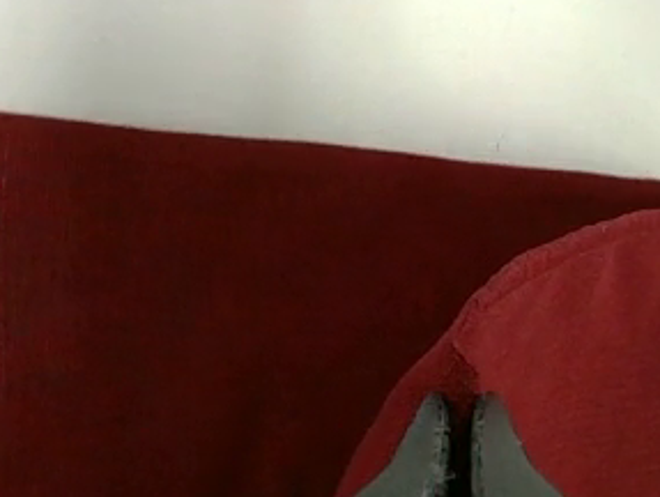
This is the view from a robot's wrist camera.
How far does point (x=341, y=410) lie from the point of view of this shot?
About 0.291 meters

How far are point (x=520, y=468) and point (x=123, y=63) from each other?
About 0.200 meters

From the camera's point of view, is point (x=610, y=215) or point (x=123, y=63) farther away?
Point (x=610, y=215)

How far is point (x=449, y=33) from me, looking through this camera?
About 0.311 meters

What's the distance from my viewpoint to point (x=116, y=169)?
About 0.268 meters

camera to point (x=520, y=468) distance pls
About 0.105 meters

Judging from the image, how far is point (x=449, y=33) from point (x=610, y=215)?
About 0.092 meters

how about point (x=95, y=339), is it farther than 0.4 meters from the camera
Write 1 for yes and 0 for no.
0

